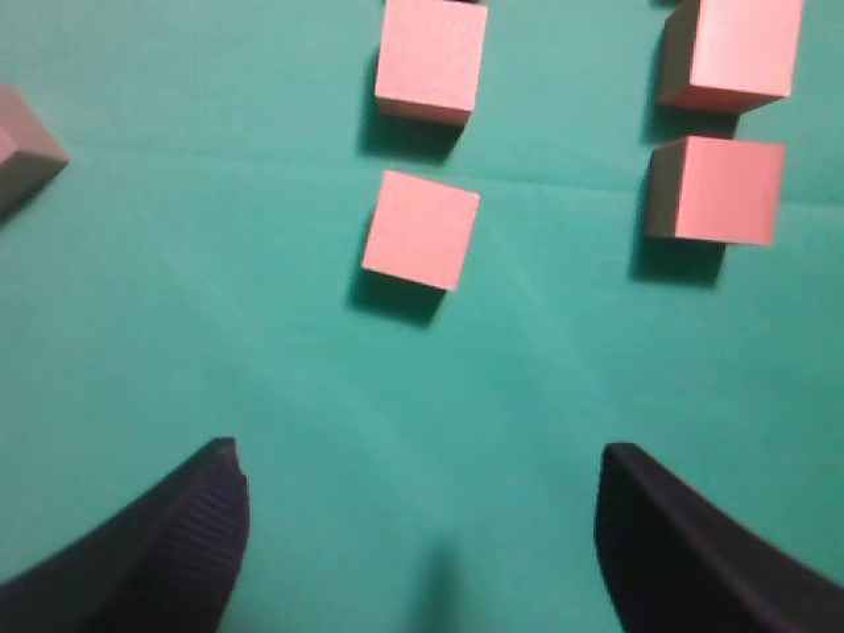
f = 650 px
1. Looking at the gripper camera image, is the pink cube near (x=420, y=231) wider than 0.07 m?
no
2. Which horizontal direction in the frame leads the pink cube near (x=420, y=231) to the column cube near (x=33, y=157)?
left
